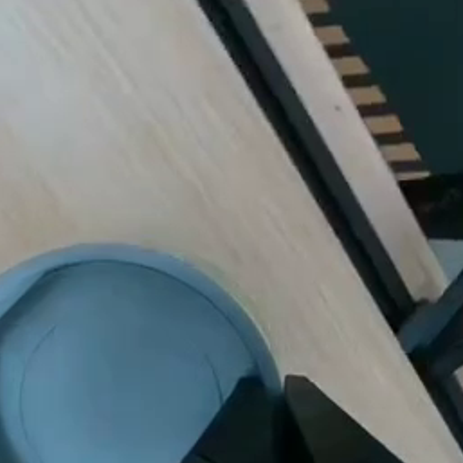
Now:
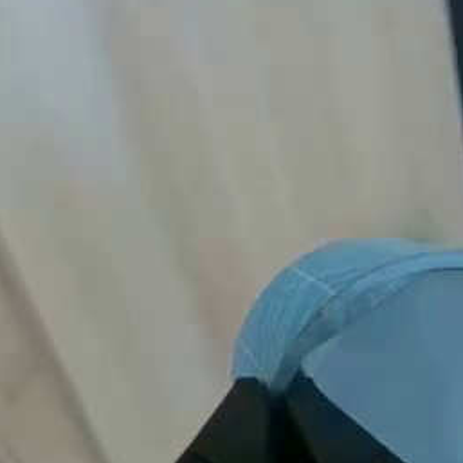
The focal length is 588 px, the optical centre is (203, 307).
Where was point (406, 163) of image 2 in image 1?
[165, 192]
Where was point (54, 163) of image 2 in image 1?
out of view
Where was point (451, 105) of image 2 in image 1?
[226, 74]
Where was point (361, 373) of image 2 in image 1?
out of view
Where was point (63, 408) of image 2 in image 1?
out of view
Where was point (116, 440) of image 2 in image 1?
out of view
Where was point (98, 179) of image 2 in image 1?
out of view
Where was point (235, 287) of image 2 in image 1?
out of view
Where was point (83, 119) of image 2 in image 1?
out of view
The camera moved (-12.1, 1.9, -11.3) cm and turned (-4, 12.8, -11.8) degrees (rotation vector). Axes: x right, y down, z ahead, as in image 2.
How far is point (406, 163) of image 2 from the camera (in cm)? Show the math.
Match in image 1: (165, 192)
Lens distortion: small
Corrected for the turn = (165, 192) rotated by (4, -12.8, 11.8) degrees = (59, 124)
Disparity in x = 59 − 406 = -347 px
Pixels from centre = 59 − 203 = -144 px
Depth = (focal length × move right − pixels from centre × move ahead) / disparity = (588 × (-12.1) − (-144) × (-11.3)) / (-347) = (-7114.8 − 1627.2) / (-347) = -8742 / (-347) = 25.2 cm
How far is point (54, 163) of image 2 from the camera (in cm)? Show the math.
Match in image 1: out of view, so can't triangulate
Depth by eye ≈ 18.9 cm
